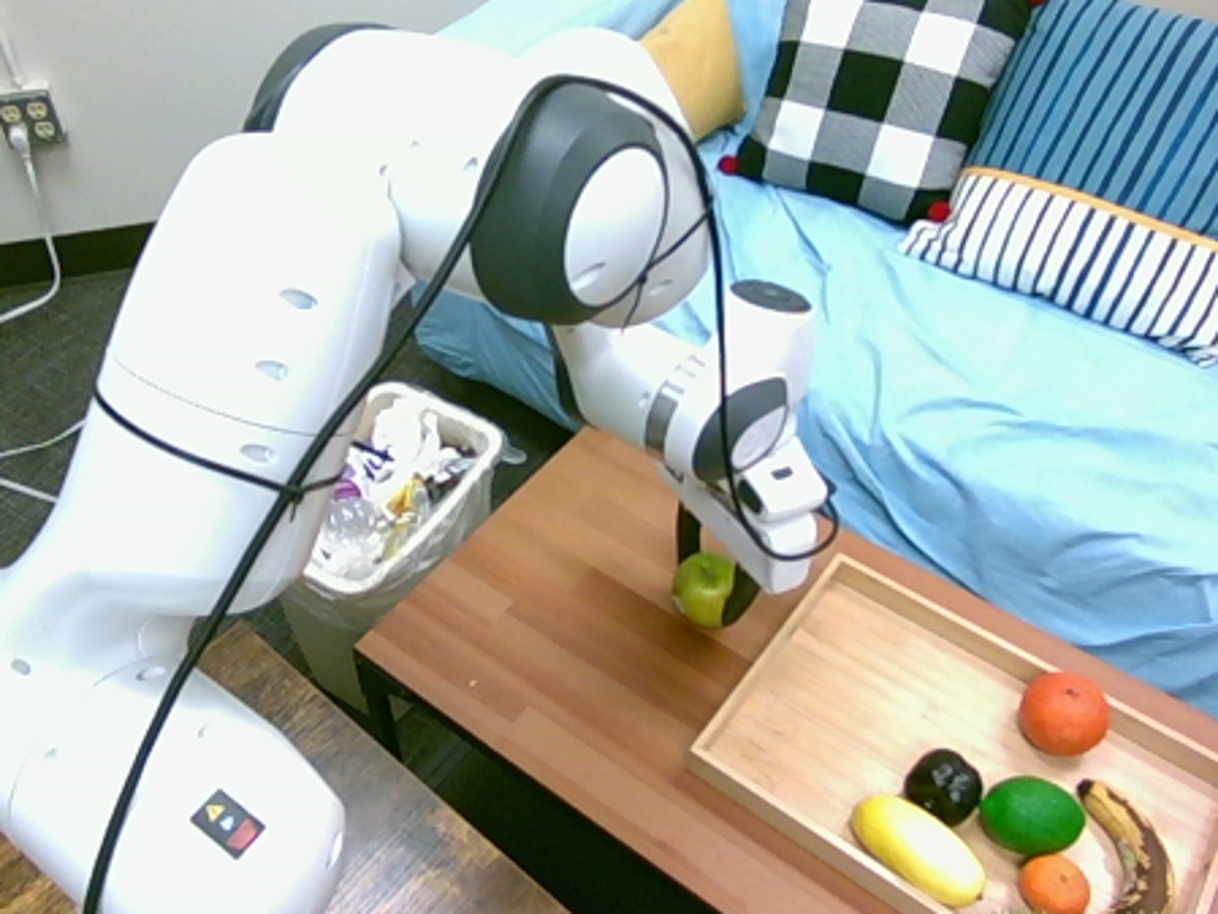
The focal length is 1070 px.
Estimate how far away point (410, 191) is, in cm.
46.1
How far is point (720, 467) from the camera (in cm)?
81.6
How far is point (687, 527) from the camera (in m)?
1.055
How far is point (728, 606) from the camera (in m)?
1.018
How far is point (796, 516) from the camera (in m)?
0.907
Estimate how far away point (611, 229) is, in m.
0.439
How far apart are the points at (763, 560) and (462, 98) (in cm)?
58.4
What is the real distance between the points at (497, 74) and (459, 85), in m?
0.017
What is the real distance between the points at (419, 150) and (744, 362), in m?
0.423
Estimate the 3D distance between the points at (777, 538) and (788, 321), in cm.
18.5
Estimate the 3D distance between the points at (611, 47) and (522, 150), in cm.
14.1
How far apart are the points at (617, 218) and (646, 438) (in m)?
0.408
